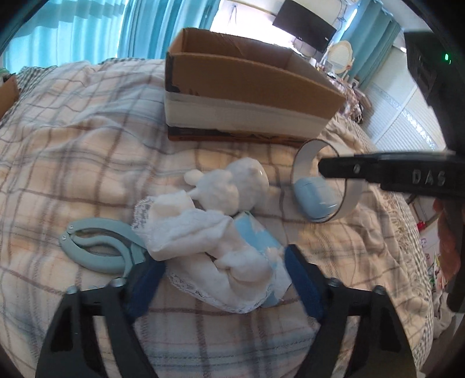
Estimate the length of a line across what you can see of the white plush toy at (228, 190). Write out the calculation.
True size: about 3.9 cm
Endpoints: (224, 169), (234, 214)
Size in the image = sqrt((234 - 224)^2 + (214 - 169)^2) = 46 px
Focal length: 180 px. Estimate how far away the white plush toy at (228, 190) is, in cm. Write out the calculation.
Distance = focal length * true size / size in the image = 180 * 3.9 / 46 = 15.3 cm
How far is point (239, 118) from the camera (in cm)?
18.4
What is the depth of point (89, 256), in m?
0.109
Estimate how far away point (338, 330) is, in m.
0.042
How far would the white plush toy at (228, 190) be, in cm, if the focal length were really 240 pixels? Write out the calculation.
Distance = focal length * true size / size in the image = 240 * 3.9 / 46 = 20.3 cm
